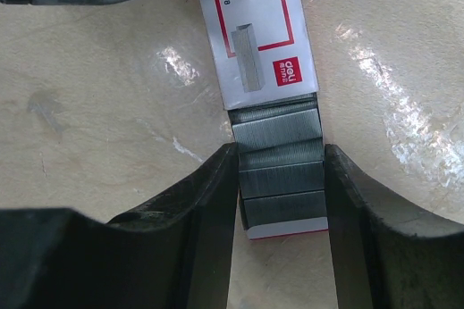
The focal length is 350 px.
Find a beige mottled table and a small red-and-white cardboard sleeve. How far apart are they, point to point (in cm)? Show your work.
Beige mottled table: at (457, 24), depth ≈ 14.5 cm
Small red-and-white cardboard sleeve: at (256, 15), depth ≈ 13.4 cm
Offset in the image plane ≈ 8.3 cm
Depth offset = 14.5 − 13.4 = 1.1 cm
Total distance = √(offset in the image plane² + depth offset²) = √(8.3² + 1.1²) = 8.4 cm
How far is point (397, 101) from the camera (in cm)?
15.0
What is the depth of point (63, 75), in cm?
15.4
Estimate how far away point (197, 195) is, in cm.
9.0
